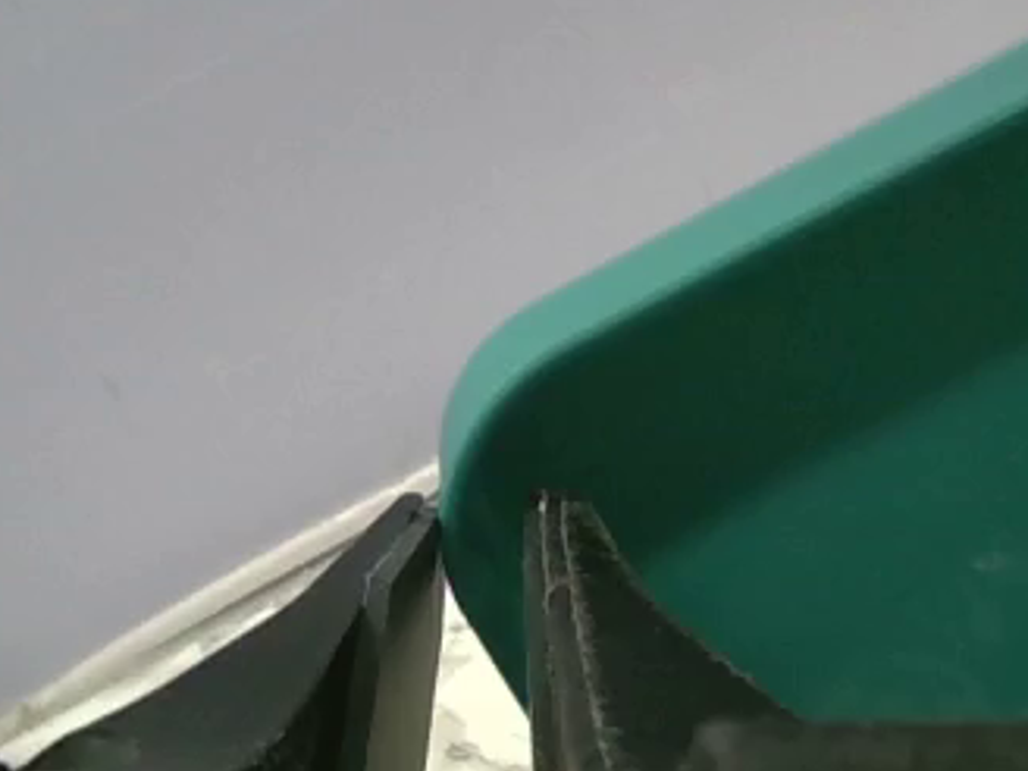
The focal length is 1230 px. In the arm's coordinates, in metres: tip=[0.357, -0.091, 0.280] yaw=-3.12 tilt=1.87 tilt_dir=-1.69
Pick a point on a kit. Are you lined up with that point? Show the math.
Kit: at (938, 383)
Where the gripper would land if it went straight down: (492, 537)
Gap right in the image ≈ 0.060 m
Gap up in the image ≈ 0.044 m
Image right, in the arm's axes = (cos(yaw), sin(yaw)) = (cos(-3.12), sin(-3.12)) = (-1.000, -0.022)
Image up, in the arm's axes = (-sin(yaw), cos(yaw)) = (0.022, -1.000)
Move = gap right * image right + gap up * image up = 0.060 * (-1.000, -0.022) + 0.044 * (0.022, -1.000) = (-0.059, -0.045) m
Goal = tip + move = (0.357, -0.091) + (-0.059, -0.045) = (0.298, -0.136) m
Distance to move = sqrt((-0.059)^2 + (-0.045)^2) = 0.074 m
Lined up (within 0.02 m)? 0.074 >= 0.02, so no
